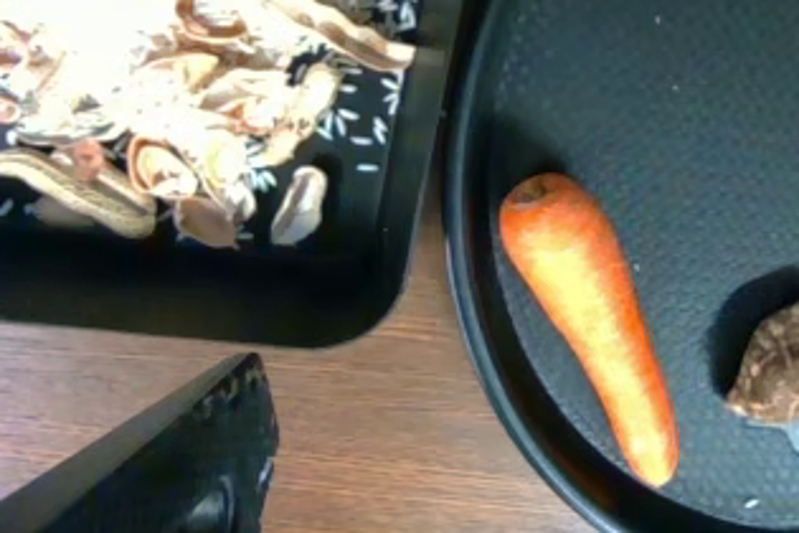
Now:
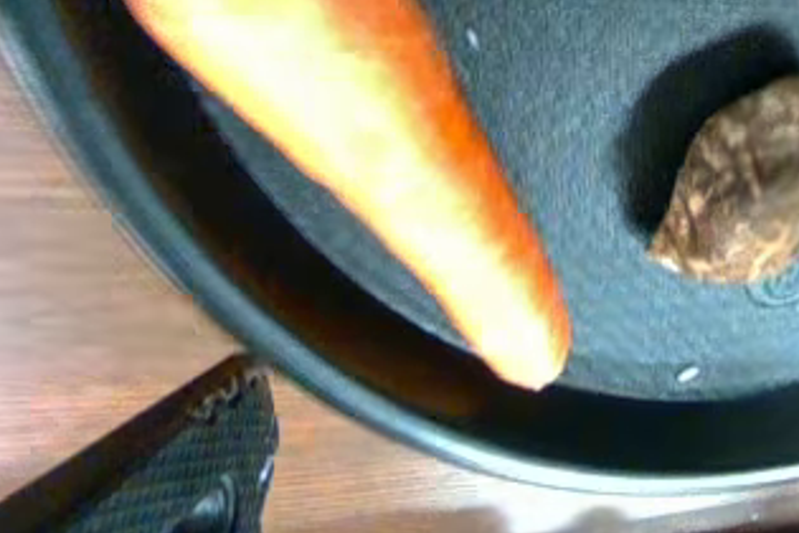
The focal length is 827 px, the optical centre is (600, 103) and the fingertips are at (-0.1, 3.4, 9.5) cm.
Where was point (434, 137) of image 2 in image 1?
[622, 313]
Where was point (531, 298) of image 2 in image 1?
[659, 419]
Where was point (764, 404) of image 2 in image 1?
out of view
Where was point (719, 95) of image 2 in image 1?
[767, 307]
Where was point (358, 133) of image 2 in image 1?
[588, 310]
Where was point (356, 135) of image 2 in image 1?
[587, 311]
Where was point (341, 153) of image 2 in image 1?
[578, 320]
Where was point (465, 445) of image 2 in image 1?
[614, 528]
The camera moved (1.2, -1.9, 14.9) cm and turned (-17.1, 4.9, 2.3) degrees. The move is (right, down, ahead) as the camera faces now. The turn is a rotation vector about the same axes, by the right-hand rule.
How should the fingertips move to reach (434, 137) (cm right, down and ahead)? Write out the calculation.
Same point in image 1: (622, 313)
Lens distortion: small
Corrected for the turn = (622, 313) rotated by (17.1, -4.9, -2.3) degrees = (554, 62)
Shift in x = 554 - 434 = 120 px
Pixels from centre = 554 - 600 = -46 px
Depth = (focal length · move right - pixels from centre · move ahead) / shift = (827 · 1.2 - (-46) · 14.9) / 120 = (992.4 - (-685.4)) / 120 = 1677.8 / 120 = 14.0 cm
Right of the camera = (x - centre x) · depth / focal length = (434 - 600) · 14.0 / 827 = -2.8 cm
Down from the camera = (y - centre y) · depth / focal length = (137 - 103) · 14.0 / 827 = 0.6 cm
From the fingertips = (right, down, depth) - fingertips = (-2.8, 0.6, 14.0) - (-0.1, 3.4, 9.5) = (-2.7, -2.8, 4.5) cm
Between the fingers? no
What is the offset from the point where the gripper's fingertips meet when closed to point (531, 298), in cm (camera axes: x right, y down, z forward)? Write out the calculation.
Same point in image 1: (659, 419)
Lens distortion: small
Corrected for the turn = (659, 419) rotated by (17.1, -4.9, -2.3) degrees = (593, 157)
Shift in y = 157 - 298 = -141 px
Pixels from centre = 157 - 103 = 54 px
Depth = (focal length · move down - pixels from centre · move ahead) / shift = (827 · (-1.9) - 54 · 14.9) / (-141) = (-1571.3 - 804.6) / (-141) = -2375.9 / (-141) = 16.9 cm
Right of the camera = (x - centre x) · depth / focal length = (531 - 600) · 16.9 / 827 = -1.4 cm
Down from the camera = (y - centre y) · depth / focal length = (298 - 103) · 16.9 / 827 = 4.0 cm
From the fingertips = (right, down, depth) - fingertips = (-1.4, 4.0, 16.9) - (-0.1, 3.4, 9.5) = (-1.3, 0.6, 7.4) cm
Between the fingers? no
